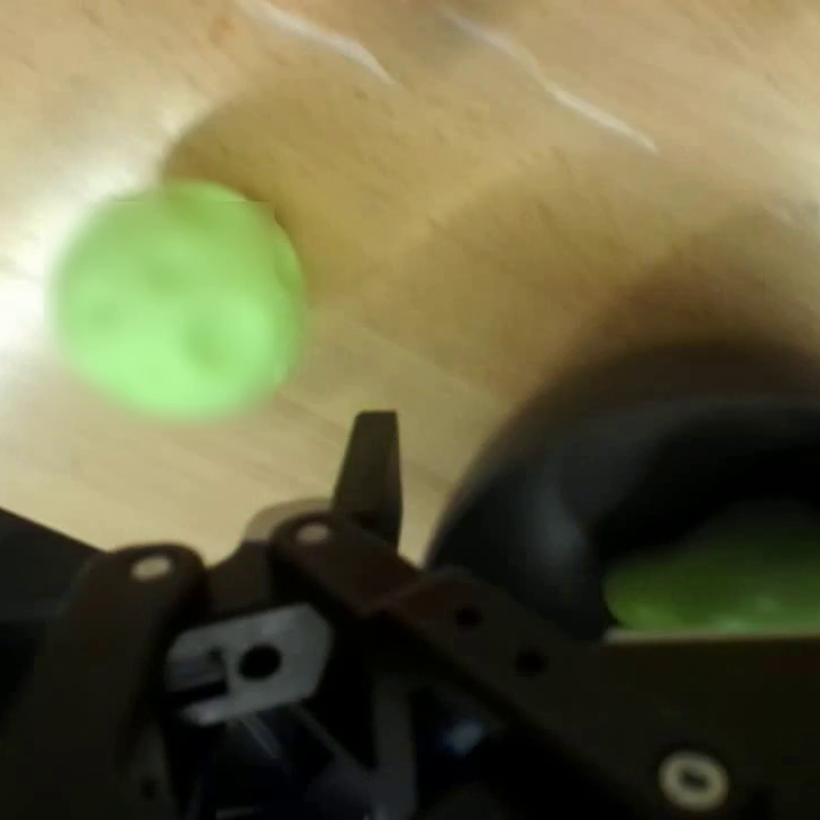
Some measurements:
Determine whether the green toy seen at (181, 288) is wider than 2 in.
Yes
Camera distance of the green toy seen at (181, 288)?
Estimated at 203 mm.
